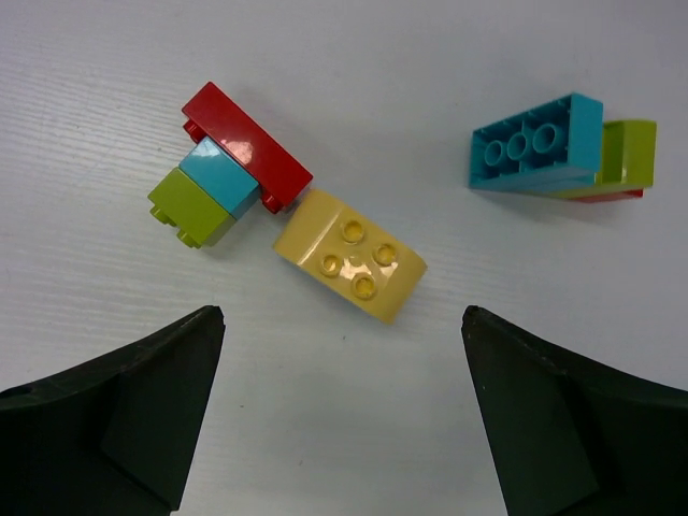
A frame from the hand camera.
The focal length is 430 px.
Can the hand, opened 1.7 cm, get around the long yellow lego at pixel (x=328, y=239)? Write 1 for yes and 0 for no. Answer: 0
I need the length of the long yellow lego at pixel (x=328, y=239). [centimetres] Number only. Answer: 5.8
How far is the green brick at pixel (x=183, y=204) from me, looking through this camera? [centimetres] Number only. Answer: 18.4
